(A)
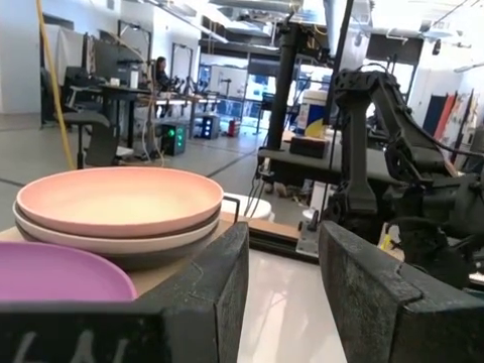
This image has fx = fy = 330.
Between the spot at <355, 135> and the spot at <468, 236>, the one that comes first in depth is the spot at <468, 236>.
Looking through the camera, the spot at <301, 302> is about 53.3 centimetres away.
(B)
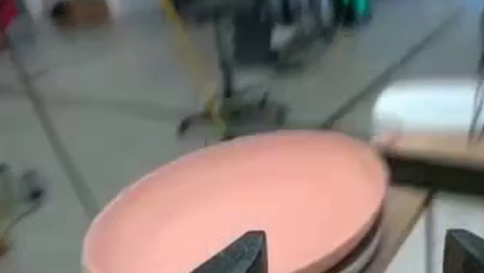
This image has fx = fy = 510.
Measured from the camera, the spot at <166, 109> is 360.3 centimetres away.
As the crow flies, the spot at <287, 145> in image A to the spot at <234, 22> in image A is 515.0 centimetres.
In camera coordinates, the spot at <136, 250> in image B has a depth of 32.4 centimetres.
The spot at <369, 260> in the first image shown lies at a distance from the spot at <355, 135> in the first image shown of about 59.8 centimetres.
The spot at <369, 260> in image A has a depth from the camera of 7.4 centimetres.
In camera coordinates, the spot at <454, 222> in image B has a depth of 57.9 centimetres.
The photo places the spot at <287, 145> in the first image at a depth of 107.8 centimetres.
